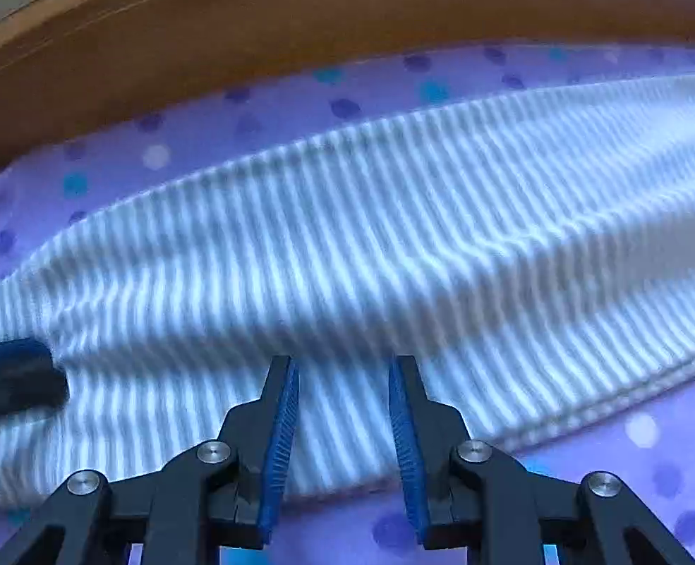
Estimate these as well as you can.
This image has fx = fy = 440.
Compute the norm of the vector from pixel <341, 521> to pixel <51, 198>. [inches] 7.0 in
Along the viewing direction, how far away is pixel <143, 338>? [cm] 12.2 cm
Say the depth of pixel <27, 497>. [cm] 10.0 cm
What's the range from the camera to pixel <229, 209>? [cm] 14.3 cm
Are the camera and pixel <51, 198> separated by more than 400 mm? no
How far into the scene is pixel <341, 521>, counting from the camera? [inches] 4.2 in
